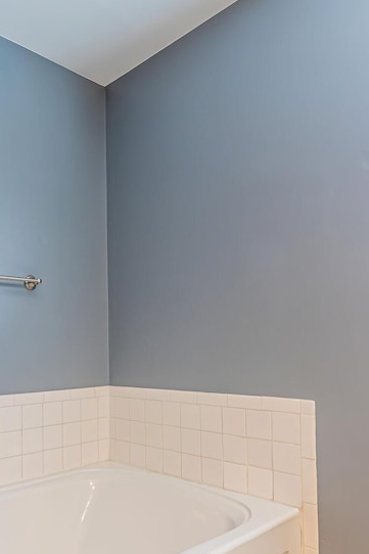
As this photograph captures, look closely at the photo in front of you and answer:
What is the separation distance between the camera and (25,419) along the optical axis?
2.02 meters

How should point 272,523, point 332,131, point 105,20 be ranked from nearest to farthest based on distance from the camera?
point 272,523 < point 332,131 < point 105,20

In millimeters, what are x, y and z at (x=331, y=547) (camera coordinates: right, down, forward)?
(517, 959, 1632)

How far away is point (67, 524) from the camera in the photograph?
192cm

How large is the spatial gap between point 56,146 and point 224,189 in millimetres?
906

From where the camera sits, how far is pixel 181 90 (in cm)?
233

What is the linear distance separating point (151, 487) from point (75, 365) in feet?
2.34

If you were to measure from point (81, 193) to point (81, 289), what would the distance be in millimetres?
510

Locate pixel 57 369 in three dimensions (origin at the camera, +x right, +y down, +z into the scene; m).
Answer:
(-0.63, 0.46, 2.23)

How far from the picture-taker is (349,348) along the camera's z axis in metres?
1.69

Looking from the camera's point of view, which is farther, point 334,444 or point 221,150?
point 221,150

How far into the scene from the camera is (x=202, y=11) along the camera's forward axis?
2205mm

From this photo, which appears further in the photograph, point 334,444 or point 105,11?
point 105,11

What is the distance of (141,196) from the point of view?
2.44m

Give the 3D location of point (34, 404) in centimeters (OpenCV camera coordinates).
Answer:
(-70, 60, 207)

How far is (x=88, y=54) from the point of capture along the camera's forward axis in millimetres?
2397

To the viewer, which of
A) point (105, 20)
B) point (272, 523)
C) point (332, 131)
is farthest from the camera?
point (105, 20)

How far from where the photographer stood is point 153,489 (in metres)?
1.99

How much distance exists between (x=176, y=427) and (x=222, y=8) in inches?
73.1

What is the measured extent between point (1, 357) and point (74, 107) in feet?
4.47

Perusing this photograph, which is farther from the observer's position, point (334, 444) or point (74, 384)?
point (74, 384)

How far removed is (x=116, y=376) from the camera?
2446mm

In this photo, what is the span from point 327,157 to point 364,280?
471 mm
